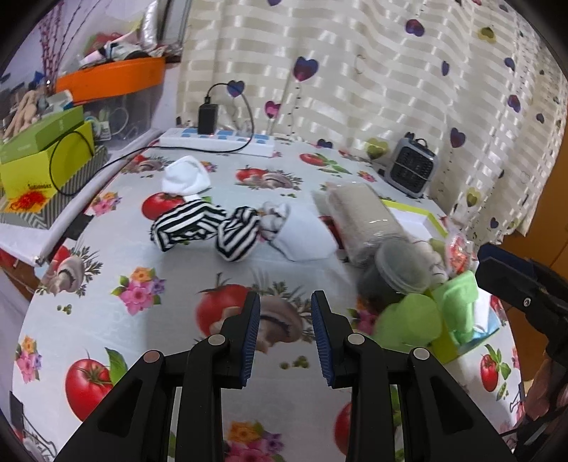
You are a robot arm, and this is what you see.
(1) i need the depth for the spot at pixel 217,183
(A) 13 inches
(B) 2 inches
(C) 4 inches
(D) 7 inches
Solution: A
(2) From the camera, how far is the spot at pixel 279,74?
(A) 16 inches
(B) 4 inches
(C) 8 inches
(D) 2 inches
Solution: A
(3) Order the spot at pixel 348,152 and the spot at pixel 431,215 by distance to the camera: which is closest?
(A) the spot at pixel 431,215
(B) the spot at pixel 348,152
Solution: A
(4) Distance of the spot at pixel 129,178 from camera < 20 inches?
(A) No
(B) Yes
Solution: B
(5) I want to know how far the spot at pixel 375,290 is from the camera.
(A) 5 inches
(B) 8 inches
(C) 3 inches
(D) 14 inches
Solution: B
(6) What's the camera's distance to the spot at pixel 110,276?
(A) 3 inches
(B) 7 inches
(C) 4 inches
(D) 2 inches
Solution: B
